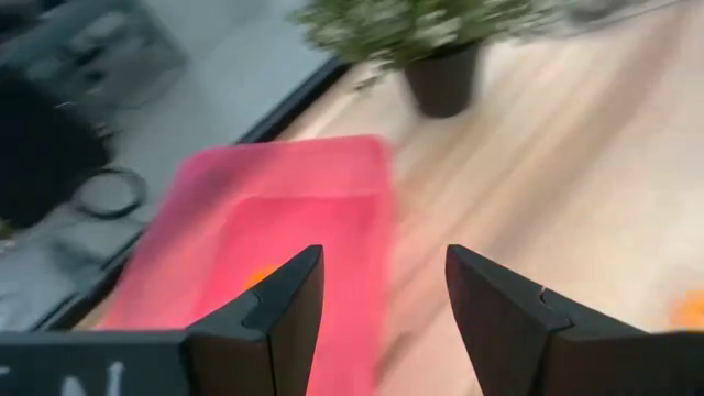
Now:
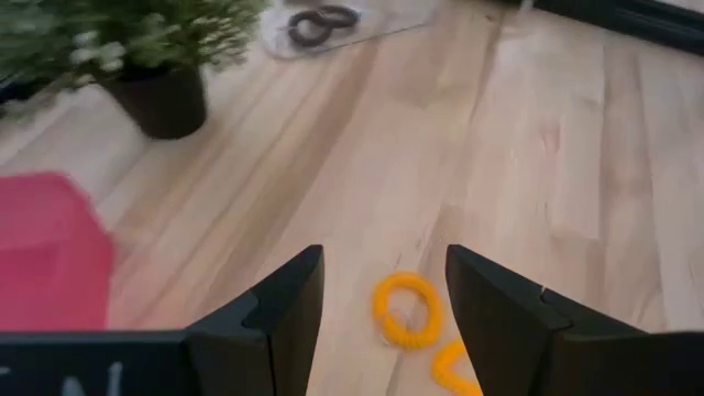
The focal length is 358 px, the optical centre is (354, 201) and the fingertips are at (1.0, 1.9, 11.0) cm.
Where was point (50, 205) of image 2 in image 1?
[360, 163]
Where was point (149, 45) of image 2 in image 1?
[478, 18]
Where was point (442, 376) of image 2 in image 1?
out of view
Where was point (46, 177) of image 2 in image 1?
[362, 141]
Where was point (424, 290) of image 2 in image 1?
out of view
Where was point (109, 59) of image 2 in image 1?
[440, 36]
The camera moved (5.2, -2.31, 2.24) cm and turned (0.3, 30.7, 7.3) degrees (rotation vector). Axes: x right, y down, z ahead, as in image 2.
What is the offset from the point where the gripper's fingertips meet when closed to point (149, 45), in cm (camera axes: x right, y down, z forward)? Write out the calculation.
In image 1: (478, 18)
Lens distortion: small
Corrected for the turn = (478, 18) rotated by (-0.3, -30.7, -7.3) degrees = (257, 22)
Shift in x = 257 - 149 = 108 px
Pixels from centre = 257 - 354 = -97 px
Depth = (focal length * move right - pixels from centre * move ahead) / shift = (358 * 5.2 - (-97) * 2.24) / 108 = (1861.6 - (-217.28)) / 108 = 2078.88 / 108 = 19.2 cm
Right of the camera ≈ -11.2 cm
Down from the camera ≈ -8.5 cm
Offset = (right, down, depth) - fingertips = (-11.2, -8.5, 19.2) - (1.0, 1.9, 11.0) = (-12.2, -10.4, 8.2) cm
If I closed now, would that point be between the fingertips? no
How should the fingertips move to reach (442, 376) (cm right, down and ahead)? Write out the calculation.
In image 1: out of view, so can't triangulate
Depth ≈ 24.4 cm
Right of the camera ≈ 6.0 cm
Down from the camera ≈ 12.1 cm
Offset = (right, down, depth) - fingertips = (6.0, 12.1, 24.4) - (1.0, 1.9, 11.0) = (5.0, 10.2, 13.4) cm
If I closed now, would that point be between the fingertips? no
